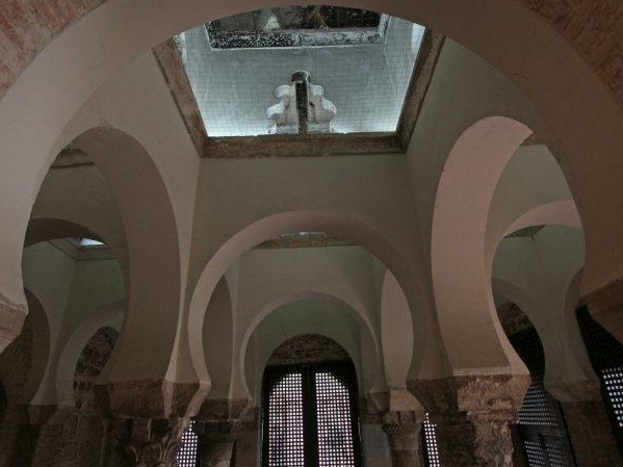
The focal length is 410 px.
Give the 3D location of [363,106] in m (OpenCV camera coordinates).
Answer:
(0.71, -1.71, 5.65)

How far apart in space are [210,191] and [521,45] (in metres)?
3.72

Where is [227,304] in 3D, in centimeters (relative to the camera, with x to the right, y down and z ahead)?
(-134, 114, 663)

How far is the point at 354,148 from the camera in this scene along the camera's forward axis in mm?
5177

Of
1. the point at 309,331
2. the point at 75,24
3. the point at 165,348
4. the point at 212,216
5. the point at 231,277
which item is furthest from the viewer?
the point at 309,331

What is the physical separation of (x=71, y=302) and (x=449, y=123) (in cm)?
706

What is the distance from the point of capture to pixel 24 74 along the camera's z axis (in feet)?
5.48

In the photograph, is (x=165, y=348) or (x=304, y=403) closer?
(x=165, y=348)

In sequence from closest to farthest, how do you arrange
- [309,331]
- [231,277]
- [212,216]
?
1. [212,216]
2. [231,277]
3. [309,331]

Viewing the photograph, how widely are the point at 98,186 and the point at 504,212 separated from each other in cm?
499

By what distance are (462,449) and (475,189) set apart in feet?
7.85

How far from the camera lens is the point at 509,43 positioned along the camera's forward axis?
6.95ft

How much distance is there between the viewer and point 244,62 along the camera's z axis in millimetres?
5465

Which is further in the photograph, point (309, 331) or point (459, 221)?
point (309, 331)

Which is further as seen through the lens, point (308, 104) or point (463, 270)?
point (308, 104)

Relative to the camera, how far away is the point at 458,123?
3.59 meters

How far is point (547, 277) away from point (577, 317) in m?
1.14

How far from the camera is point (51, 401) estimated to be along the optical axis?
7.00m

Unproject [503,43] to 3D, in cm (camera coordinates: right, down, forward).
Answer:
(99, -98, 215)

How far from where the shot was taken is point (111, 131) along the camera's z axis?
3.30 meters

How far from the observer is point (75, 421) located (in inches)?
322

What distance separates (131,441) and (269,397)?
7980 millimetres

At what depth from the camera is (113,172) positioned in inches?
151
